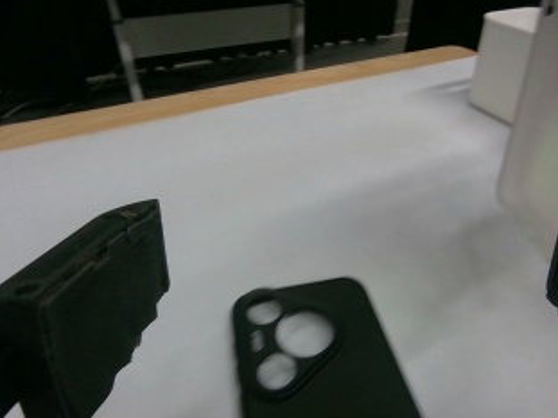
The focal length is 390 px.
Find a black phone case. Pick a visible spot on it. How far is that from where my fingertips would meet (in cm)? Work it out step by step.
Where the fingertips would meet: pixel (354, 229), depth ≈ 11.4 cm
Black phone case: pixel (318, 365), depth ≈ 18.5 cm
Forward = object depth - fingertip depth = 18.5 - 11.4 = 7.1 cm
Right of the fingertips ≈ -1.1 cm
Down from the fingertips ≈ 7.0 cm
Straight-line distance = √(forward² + right² + down²) = √(7.1² + (-1.1)² + 7.0²) = 10.0 cm
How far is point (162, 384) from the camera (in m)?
0.187
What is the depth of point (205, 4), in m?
1.654
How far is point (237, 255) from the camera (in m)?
0.254
